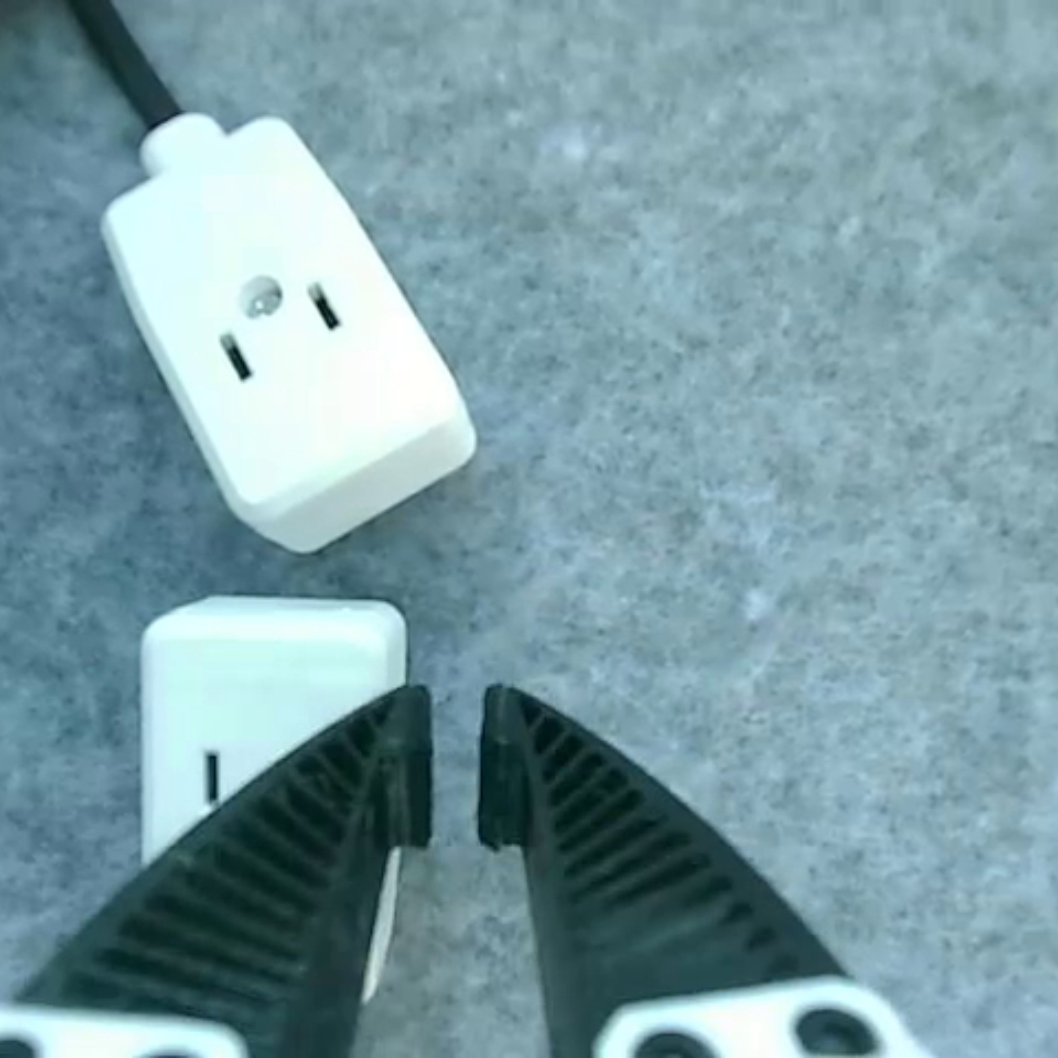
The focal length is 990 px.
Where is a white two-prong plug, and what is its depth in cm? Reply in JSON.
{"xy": [311, 384], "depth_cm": 12.1}
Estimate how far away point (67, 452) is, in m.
0.145
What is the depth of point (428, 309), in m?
0.146
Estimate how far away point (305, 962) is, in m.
0.084
